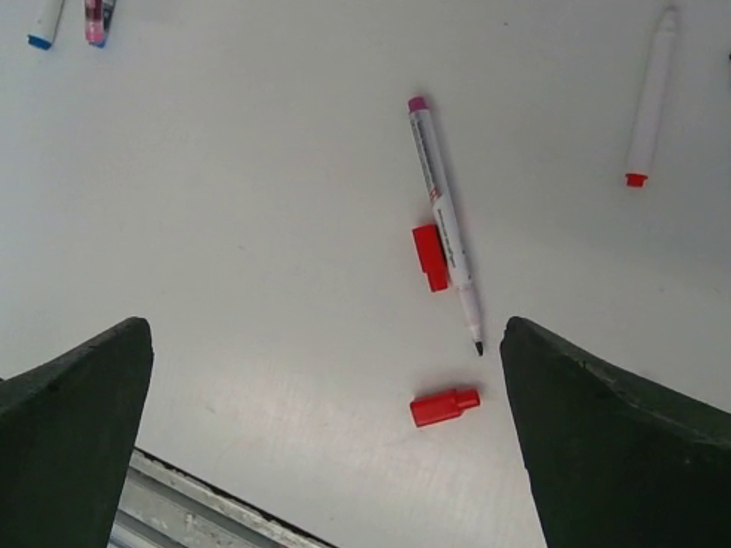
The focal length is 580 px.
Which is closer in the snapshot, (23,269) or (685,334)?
(685,334)

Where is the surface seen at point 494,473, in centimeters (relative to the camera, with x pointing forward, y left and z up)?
(29.5, -6.4, -9.9)

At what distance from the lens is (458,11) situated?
0.991 ft

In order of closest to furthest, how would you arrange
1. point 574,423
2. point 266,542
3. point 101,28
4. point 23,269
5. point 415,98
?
point 574,423 → point 415,98 → point 266,542 → point 101,28 → point 23,269

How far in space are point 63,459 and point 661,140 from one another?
0.275 metres

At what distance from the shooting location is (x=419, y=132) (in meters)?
0.303

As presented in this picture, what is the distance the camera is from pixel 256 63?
338 millimetres

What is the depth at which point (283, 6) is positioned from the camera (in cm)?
33.3

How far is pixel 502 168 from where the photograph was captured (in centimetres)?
29.5

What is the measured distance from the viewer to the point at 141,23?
1.193 ft

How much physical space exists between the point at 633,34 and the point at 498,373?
175 millimetres

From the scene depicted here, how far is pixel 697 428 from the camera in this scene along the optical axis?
0.271 feet

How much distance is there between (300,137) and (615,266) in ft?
0.587

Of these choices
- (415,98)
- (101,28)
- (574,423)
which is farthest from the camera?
(101,28)

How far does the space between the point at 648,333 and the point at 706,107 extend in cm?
10.6

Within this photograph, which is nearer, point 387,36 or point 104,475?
point 104,475

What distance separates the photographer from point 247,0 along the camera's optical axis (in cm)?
34.0

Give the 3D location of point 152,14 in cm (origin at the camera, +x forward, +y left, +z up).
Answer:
(36.1, 13.8, 16.8)

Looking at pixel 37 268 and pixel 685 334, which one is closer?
pixel 685 334

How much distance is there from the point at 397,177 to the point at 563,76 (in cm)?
9.5

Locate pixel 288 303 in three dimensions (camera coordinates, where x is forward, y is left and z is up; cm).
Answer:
(33.0, 4.4, -1.7)

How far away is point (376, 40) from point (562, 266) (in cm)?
15.6

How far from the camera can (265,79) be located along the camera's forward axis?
1.103 ft
